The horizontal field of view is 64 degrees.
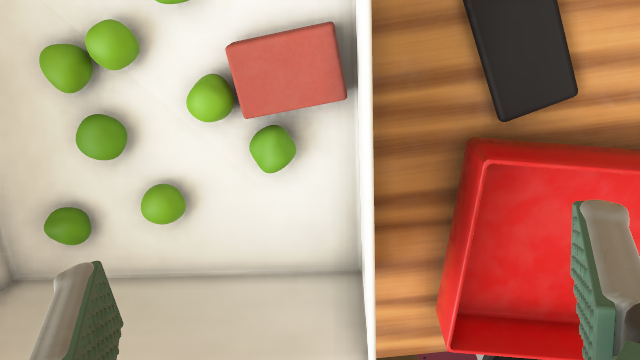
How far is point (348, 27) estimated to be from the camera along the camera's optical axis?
61.9 centimetres

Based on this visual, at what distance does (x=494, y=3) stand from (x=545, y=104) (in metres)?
0.14

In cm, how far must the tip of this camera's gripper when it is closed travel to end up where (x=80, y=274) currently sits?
7.3

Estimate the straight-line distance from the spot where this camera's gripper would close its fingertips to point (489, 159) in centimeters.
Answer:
47.7

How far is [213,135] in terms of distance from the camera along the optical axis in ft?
2.22

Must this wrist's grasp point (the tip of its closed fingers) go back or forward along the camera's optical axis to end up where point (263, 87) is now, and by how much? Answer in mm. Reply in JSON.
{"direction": "forward", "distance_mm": 454}

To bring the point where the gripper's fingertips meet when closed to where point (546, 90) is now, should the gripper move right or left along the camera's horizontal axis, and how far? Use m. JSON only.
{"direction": "right", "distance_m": 0.274}

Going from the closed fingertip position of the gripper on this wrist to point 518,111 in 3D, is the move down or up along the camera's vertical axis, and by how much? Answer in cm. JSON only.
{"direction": "up", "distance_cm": 11.1}

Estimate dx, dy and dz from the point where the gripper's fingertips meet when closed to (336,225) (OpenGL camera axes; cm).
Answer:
(1.9, -3.8, -56.4)

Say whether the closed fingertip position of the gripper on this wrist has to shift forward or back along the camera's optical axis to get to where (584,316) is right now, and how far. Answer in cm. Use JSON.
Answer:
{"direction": "back", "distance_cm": 3.6}

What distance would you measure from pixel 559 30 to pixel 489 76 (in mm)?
92

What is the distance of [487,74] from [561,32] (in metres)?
0.09

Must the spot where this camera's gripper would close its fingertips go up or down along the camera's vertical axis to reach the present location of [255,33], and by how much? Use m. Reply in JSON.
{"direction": "up", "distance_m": 0.205}

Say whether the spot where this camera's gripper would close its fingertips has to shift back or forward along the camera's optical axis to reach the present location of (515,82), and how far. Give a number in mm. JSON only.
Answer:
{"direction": "forward", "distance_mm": 470}

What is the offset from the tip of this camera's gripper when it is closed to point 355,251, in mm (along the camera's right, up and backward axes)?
(47, -76, -579)

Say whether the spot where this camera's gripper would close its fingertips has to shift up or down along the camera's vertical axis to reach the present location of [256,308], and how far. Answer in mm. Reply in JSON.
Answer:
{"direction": "down", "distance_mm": 143}

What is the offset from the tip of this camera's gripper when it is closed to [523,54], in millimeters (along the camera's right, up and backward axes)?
(239, 176, -457)

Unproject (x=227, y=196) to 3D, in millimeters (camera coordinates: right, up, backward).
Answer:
(-128, -23, -709)

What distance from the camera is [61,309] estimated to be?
13.3 centimetres

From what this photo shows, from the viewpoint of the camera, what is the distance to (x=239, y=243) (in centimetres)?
73.7
